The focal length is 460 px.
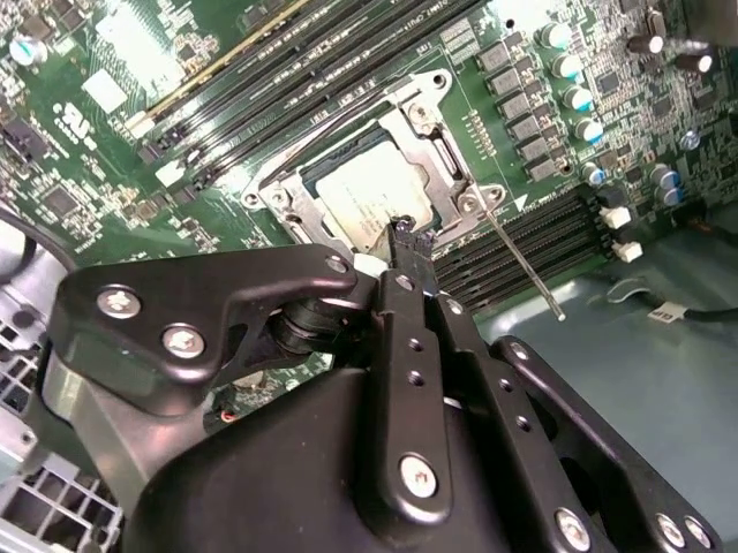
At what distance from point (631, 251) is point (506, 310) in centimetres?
6.5

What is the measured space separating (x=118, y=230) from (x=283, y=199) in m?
0.081

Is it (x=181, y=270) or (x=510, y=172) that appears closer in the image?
(x=181, y=270)

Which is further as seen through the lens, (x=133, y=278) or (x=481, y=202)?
(x=481, y=202)

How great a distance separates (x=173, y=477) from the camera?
0.185 ft

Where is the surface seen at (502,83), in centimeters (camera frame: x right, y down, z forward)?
(5.2, -7.3, 17.5)

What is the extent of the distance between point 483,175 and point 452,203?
19 millimetres

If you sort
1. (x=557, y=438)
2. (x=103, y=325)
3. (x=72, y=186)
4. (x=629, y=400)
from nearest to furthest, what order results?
(x=103, y=325), (x=557, y=438), (x=629, y=400), (x=72, y=186)

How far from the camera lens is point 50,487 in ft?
0.736

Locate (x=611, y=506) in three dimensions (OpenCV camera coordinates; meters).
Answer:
(0.048, 0.046, 0.090)

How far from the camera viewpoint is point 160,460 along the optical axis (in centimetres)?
6.4

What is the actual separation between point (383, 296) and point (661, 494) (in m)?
0.071

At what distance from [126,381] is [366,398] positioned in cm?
3.9

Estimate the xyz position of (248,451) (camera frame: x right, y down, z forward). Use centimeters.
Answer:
(-1.7, 2.5, 6.4)

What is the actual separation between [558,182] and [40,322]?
0.930 feet

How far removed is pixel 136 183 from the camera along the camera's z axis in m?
0.200

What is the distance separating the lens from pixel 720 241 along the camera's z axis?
19.7 cm

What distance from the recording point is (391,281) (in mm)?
123

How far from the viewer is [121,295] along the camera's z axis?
73 millimetres

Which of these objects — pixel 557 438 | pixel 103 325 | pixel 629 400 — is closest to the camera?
pixel 103 325

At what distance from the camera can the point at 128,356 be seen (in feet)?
0.214

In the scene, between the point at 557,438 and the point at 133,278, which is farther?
the point at 557,438

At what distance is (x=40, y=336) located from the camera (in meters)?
0.253
